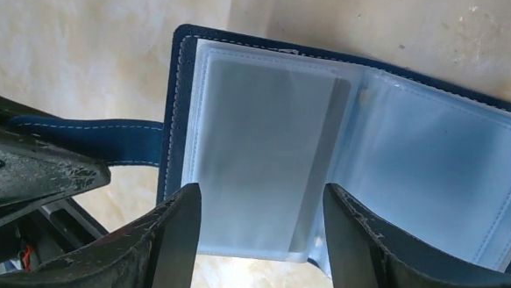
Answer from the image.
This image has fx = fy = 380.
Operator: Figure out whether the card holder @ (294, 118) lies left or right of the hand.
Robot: Right.
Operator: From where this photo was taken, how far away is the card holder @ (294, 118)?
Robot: About 144 mm.
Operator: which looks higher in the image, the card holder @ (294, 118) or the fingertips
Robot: The card holder @ (294, 118).
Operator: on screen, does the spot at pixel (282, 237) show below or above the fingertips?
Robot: Below.
